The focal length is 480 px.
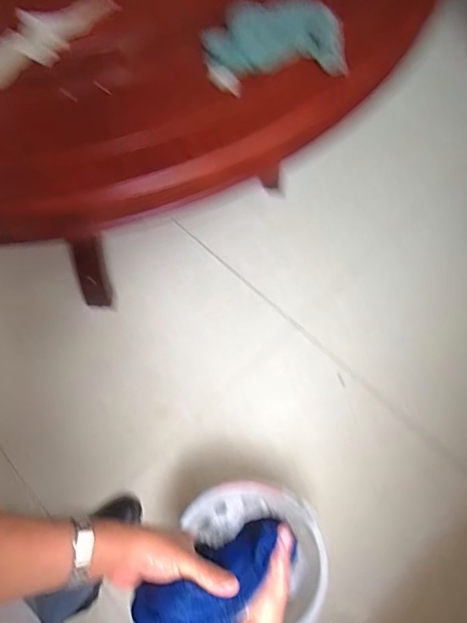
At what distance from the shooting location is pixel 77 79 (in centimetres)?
71.7

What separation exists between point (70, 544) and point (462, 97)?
2.07 m

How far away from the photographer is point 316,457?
1302 millimetres

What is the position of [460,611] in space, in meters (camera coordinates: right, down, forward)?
(0.536, 0.709, 1.121)

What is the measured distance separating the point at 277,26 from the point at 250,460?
3.260 feet

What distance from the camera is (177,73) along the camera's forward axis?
0.74m

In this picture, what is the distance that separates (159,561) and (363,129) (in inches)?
56.67

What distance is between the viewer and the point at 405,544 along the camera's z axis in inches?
49.52

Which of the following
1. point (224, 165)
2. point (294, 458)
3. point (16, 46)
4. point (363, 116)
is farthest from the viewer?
point (363, 116)

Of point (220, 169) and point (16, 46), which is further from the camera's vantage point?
point (16, 46)

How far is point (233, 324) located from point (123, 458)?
1.630 ft

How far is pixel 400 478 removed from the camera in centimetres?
130.3

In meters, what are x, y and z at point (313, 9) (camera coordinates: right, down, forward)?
(0.115, -0.442, 0.746)

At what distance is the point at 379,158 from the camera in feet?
5.19

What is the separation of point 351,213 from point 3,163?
3.621 ft

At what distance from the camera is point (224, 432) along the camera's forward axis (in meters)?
1.27

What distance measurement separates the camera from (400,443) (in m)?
1.31

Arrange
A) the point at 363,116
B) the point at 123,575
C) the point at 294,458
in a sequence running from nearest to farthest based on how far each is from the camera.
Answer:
the point at 123,575, the point at 294,458, the point at 363,116

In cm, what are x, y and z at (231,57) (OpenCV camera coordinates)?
(-0.5, -37.1, 73.1)

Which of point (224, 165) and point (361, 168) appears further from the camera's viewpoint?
point (361, 168)

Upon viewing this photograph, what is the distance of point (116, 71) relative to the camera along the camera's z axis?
753 mm

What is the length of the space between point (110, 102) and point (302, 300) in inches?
35.23
